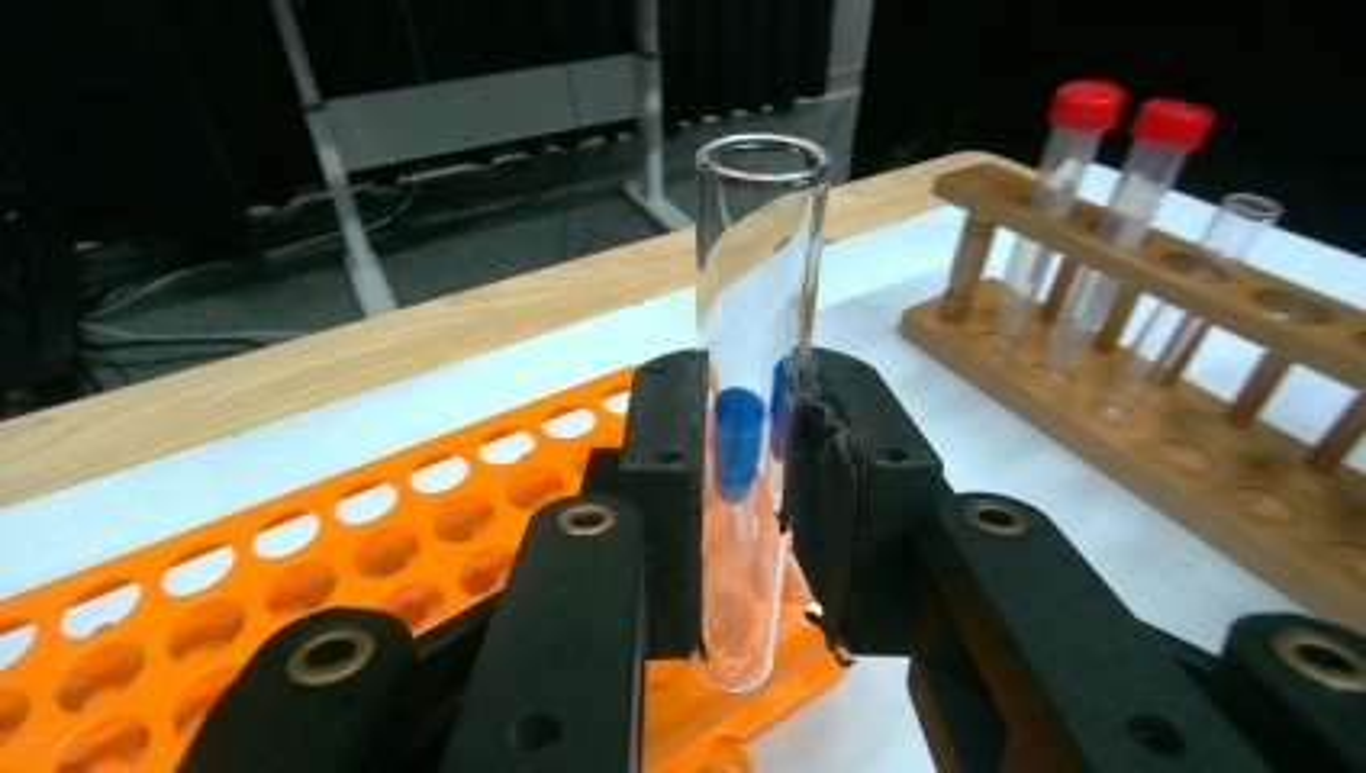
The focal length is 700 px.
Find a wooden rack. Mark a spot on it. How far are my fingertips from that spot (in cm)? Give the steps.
Where the fingertips would meet: pixel (742, 434), depth ~ 11.4 cm
Wooden rack: pixel (1258, 491), depth ~ 25.8 cm
Forward = object depth - fingertip depth = 25.8 - 11.4 = 14.4 cm
Right of the fingertips ~ 20.4 cm
Down from the fingertips ~ 3.1 cm
Distance = sqrt(forward**2 + right**2 + down**2) = sqrt(14.4**2 + 20.4**2 + 3.1**2) = 25.2 cm
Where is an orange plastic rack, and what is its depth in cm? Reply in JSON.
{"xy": [130, 639], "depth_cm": 17.3}
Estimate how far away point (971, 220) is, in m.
0.312
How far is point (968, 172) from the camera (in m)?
0.312
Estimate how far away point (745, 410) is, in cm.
8.1
